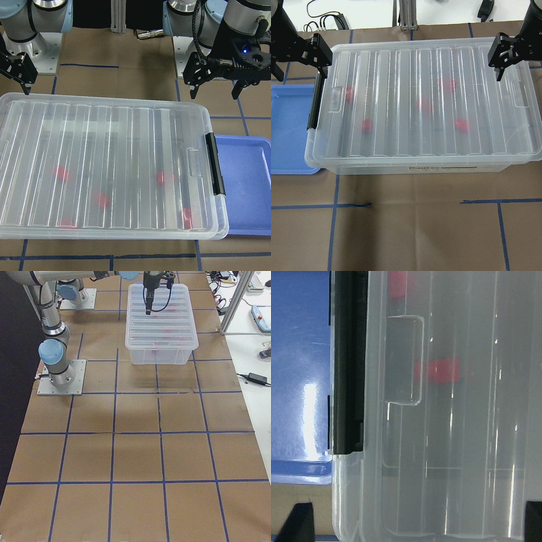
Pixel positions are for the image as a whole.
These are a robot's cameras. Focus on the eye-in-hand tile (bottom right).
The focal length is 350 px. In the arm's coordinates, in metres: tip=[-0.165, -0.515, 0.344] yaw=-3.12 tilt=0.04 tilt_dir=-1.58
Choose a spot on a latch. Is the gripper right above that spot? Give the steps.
Latch: at (346, 357)
Where the gripper would land: (403, 406)
Error right in the image ≈ -0.055 m
Error up in the image ≈ 0.070 m
Image right, in the arm's axes = (cos(yaw), sin(yaw)) = (cos(-3.12), sin(-3.12)) = (-1.000, -0.022)
Image up, in the arm's axes = (-sin(yaw), cos(yaw)) = (0.022, -1.000)
Move = error right * image right + error up * image up = -0.055 * (-1.000, -0.022) + 0.070 * (0.022, -1.000) = (0.057, -0.069) m
Target = tip + move = (-0.165, -0.515) + (0.057, -0.069) = (-0.108, -0.584) m
Distance to move = sqrt(0.057^2 + (-0.069)^2) = 0.089 m
Lined up (within 0.02 m)? 0.089 >= 0.02, so no
